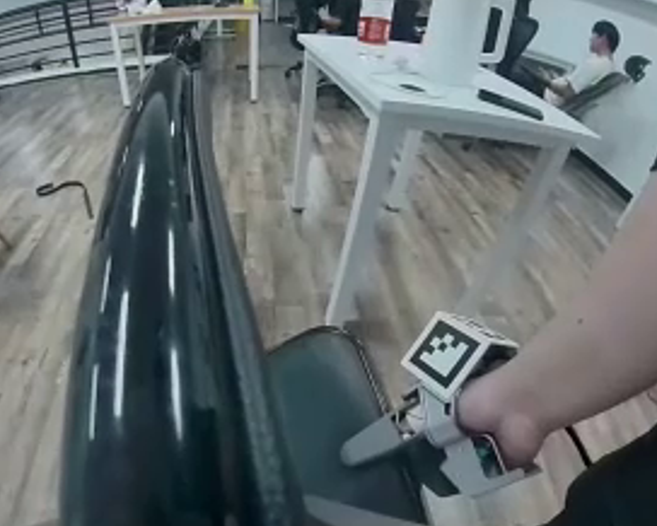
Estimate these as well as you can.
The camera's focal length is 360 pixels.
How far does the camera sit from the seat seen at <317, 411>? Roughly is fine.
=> 43 cm.
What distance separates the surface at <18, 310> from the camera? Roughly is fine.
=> 102 cm.
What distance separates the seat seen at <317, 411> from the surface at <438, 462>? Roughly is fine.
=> 16 cm.
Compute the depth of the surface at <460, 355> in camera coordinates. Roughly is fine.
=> 33 cm.
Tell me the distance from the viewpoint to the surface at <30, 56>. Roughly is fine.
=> 334 cm.
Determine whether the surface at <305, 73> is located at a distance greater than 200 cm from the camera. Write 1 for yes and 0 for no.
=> 0
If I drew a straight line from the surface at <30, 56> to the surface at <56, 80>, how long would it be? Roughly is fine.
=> 62 cm.
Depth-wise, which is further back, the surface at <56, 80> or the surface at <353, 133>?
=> The surface at <56, 80>.
